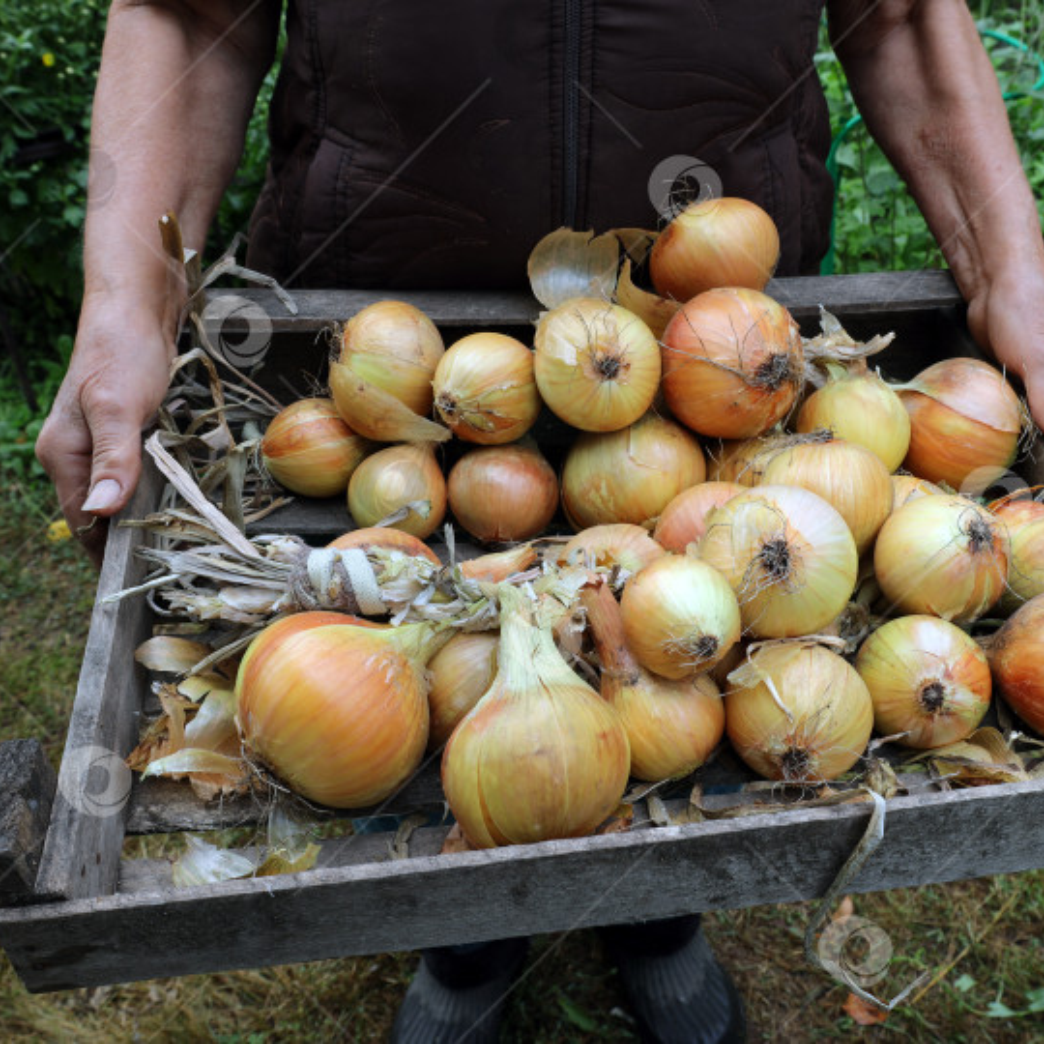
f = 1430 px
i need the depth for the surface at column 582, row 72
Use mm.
780
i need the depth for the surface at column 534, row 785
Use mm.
547
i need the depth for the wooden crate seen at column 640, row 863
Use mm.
554
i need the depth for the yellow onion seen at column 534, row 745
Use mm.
547
